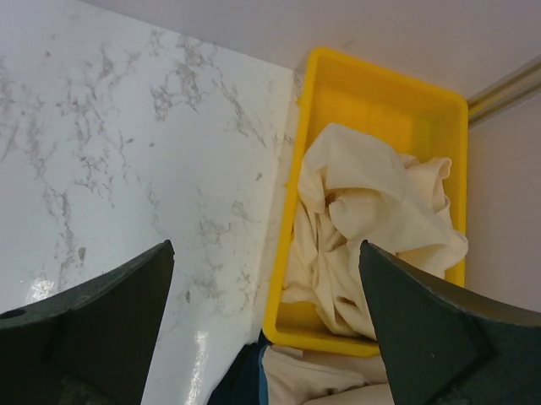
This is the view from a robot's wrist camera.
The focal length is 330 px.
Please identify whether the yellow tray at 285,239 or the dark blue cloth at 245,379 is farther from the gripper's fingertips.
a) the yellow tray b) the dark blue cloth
b)
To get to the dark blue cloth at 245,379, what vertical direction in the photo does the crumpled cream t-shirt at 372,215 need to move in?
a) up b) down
b)
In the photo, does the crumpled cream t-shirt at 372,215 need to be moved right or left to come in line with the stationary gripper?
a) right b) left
b)
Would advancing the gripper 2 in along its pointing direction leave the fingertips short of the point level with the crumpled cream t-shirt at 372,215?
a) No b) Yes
b)
